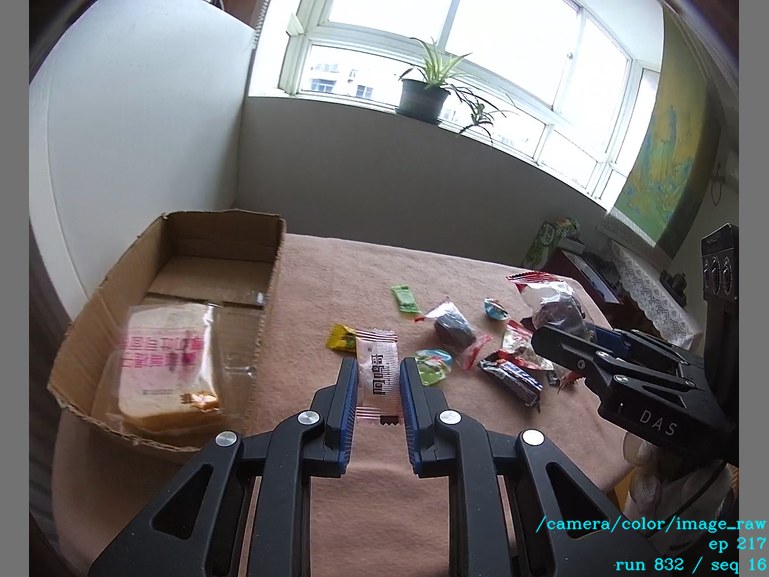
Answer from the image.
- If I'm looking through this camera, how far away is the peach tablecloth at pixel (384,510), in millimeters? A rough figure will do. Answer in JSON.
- {"estimate_mm": 145}
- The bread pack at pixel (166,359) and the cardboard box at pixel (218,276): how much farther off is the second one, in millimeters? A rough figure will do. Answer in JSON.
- {"estimate_mm": 129}
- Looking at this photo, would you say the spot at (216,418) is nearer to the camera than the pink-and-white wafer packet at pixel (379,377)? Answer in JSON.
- {"estimate": false}
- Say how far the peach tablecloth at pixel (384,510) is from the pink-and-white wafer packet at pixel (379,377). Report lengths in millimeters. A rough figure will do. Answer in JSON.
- {"estimate_mm": 120}
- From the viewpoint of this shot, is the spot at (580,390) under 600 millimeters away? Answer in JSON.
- {"estimate": true}
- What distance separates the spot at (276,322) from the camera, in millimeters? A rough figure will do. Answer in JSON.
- {"estimate_mm": 255}
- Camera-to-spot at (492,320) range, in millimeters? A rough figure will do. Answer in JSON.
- {"estimate_mm": 342}
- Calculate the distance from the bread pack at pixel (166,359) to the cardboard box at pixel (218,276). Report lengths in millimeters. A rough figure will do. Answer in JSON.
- {"estimate_mm": 149}
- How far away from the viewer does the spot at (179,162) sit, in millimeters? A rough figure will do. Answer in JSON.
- {"estimate_mm": 335}
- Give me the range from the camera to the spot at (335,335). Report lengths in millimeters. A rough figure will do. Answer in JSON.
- {"estimate_mm": 257}
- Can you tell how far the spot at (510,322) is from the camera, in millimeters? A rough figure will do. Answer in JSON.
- {"estimate_mm": 345}
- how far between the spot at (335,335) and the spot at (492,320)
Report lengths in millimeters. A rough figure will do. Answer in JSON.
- {"estimate_mm": 211}
